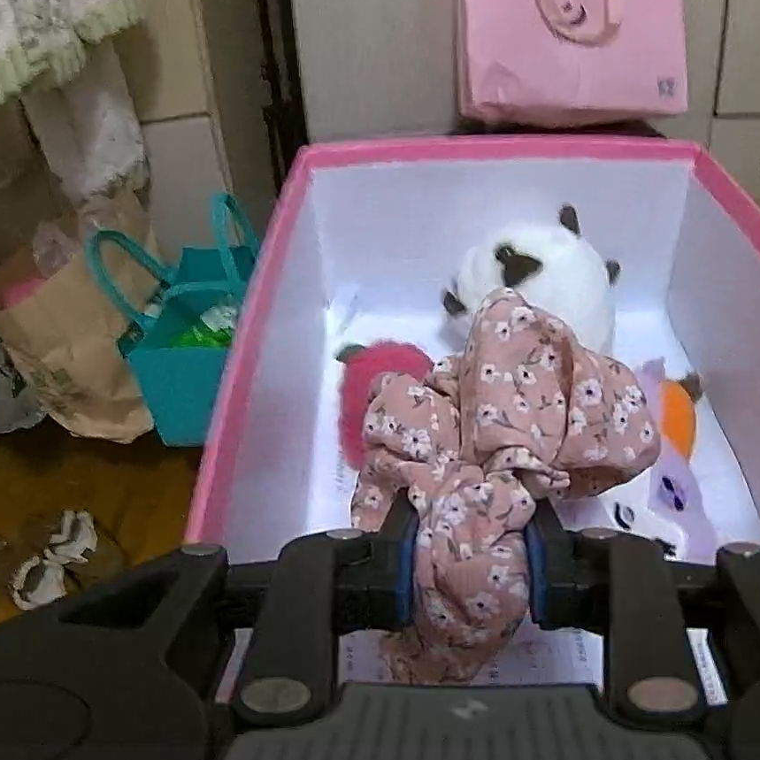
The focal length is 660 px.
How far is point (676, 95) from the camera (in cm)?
85.2
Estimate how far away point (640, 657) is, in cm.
6.8
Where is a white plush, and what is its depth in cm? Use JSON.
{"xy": [547, 282], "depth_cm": 29.6}
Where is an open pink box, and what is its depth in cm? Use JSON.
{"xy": [502, 149], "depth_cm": 31.0}
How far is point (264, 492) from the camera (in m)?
0.20
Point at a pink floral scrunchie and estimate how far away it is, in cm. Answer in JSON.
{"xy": [511, 415], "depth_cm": 13.8}
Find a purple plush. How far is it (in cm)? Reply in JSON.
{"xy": [671, 486], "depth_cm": 23.2}
